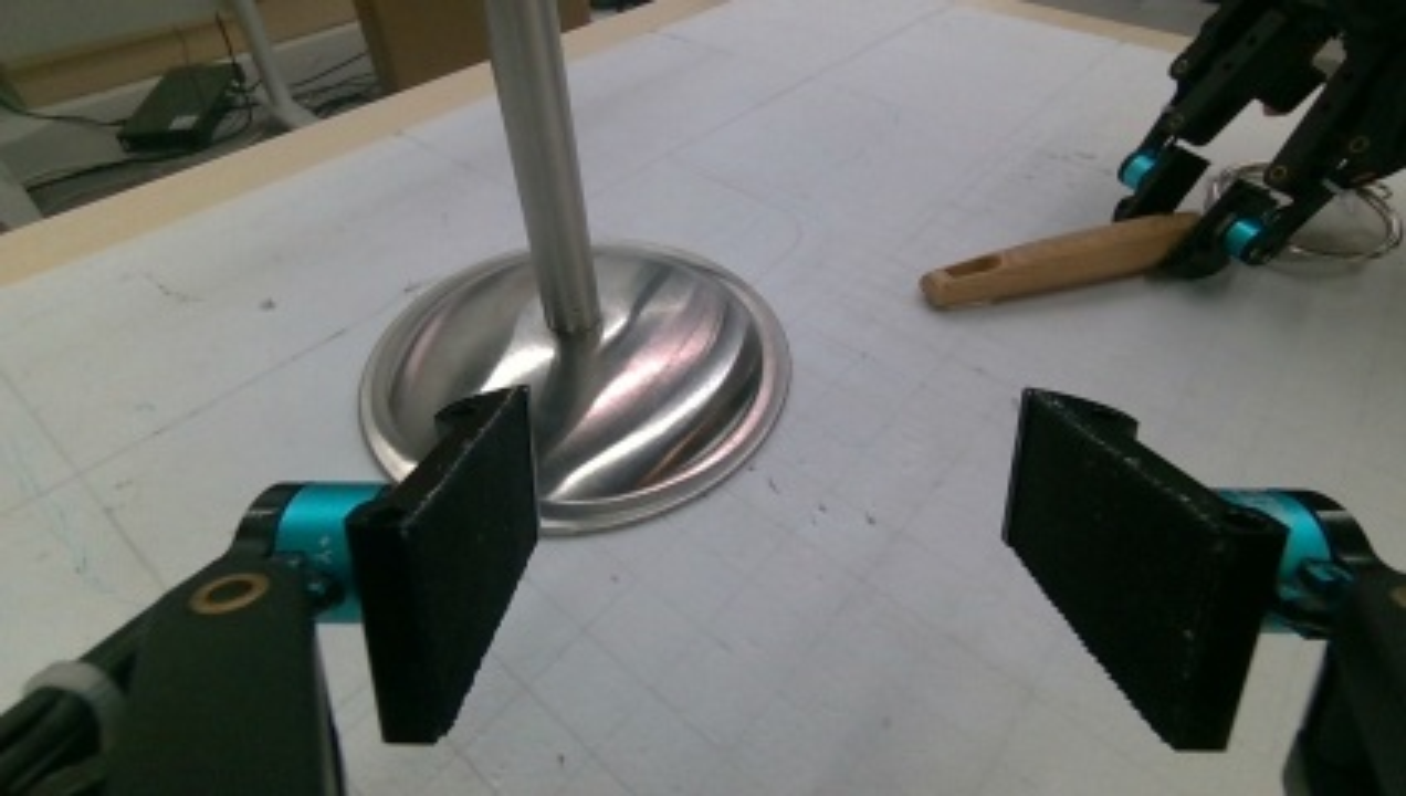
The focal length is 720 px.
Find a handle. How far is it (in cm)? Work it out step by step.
Location: (1059, 260)
Edge pixels: (1055, 235), (1067, 287)
Span in the image = sqrt((1067 - 1055)**2 + (287 - 235)**2) = 53 px
Real span ~ 2.1 cm
Distance from the camera = focal length * real span / span in the image = 720 * 2.1 / 53 = 28.5 cm
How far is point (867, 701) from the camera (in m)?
0.173
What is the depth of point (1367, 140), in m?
0.246
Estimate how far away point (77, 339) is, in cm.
26.5
